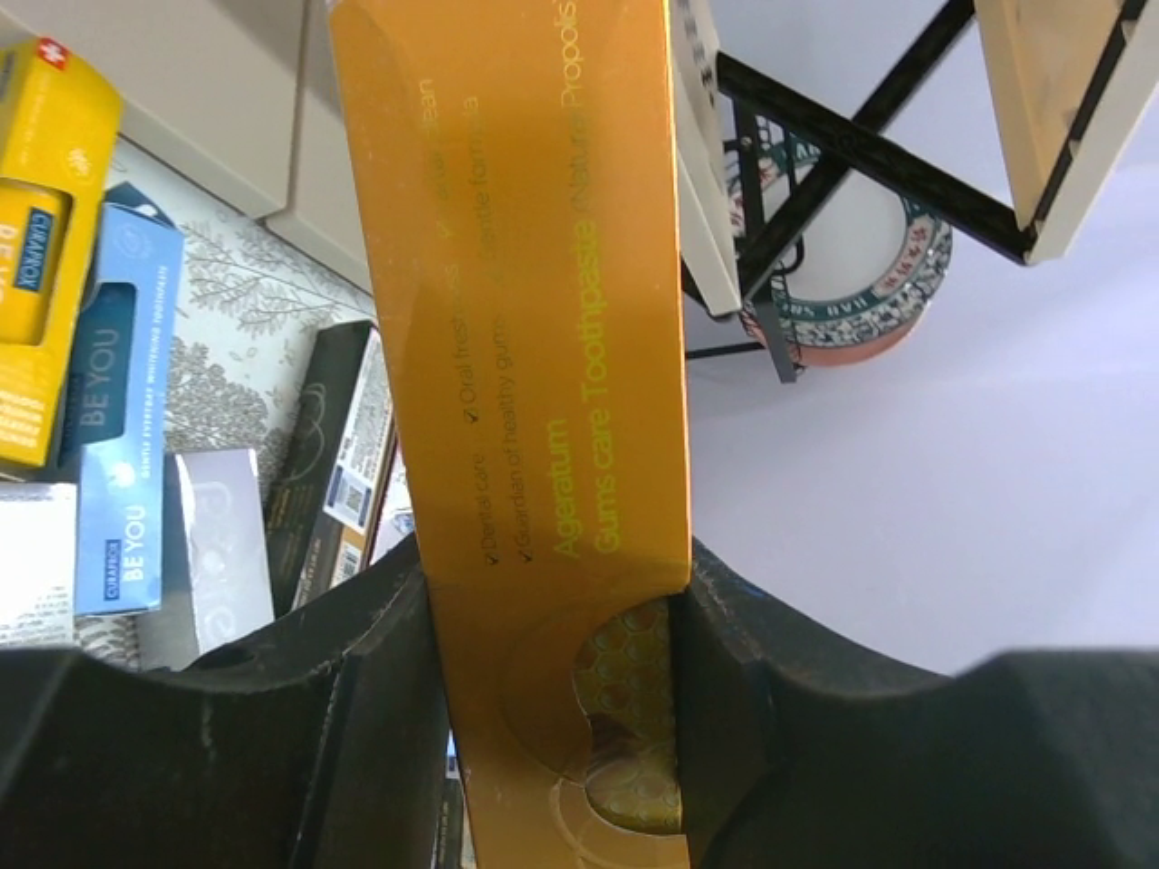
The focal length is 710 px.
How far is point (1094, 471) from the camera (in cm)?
74.2
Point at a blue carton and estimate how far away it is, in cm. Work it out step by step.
Location: (118, 366)
Opposite edges: (103, 612), (131, 186)
Size in pixels = √((131 - 103)² + (612 - 186)²) = 427 px
True size ≈ 16.9 cm
Distance = focal length · true size / size in pixels = 710 · 16.9 / 427 = 28.1 cm
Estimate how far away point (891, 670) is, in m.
0.068
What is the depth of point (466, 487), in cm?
9.9
